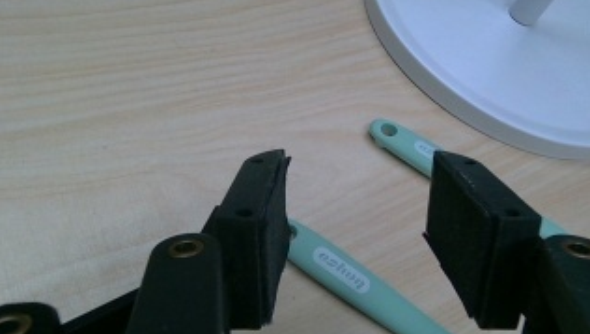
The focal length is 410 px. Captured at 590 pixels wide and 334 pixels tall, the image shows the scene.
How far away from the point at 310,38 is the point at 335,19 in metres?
0.024

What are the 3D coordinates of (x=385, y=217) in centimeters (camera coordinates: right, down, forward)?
(3.9, 2.2, 17.2)

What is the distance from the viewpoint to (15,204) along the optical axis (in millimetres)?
150

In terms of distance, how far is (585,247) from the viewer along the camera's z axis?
0.069 metres

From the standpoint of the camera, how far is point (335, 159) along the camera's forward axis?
18.3cm

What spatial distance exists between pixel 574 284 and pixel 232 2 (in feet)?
0.698

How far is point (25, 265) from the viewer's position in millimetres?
140

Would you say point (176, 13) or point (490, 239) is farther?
point (176, 13)

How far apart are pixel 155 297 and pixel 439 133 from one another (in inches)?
6.85

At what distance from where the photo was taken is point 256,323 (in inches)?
3.24

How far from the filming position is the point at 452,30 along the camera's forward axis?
23.2cm

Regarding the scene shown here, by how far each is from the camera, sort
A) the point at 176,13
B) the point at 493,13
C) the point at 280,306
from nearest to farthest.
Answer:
1. the point at 280,306
2. the point at 176,13
3. the point at 493,13

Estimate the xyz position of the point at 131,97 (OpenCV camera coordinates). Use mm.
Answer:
(-70, -30, 182)

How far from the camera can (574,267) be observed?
0.064m

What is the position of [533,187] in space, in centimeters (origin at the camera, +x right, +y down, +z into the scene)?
(12.1, 1.0, 19.5)

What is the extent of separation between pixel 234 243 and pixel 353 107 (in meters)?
0.138

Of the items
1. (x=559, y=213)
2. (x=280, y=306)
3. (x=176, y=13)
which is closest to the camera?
(x=280, y=306)

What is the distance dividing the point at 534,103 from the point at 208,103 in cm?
17.3

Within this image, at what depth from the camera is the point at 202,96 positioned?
0.189 meters

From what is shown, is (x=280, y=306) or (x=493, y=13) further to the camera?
(x=493, y=13)

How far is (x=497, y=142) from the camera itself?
20.7 centimetres

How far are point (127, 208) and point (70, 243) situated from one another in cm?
2.2
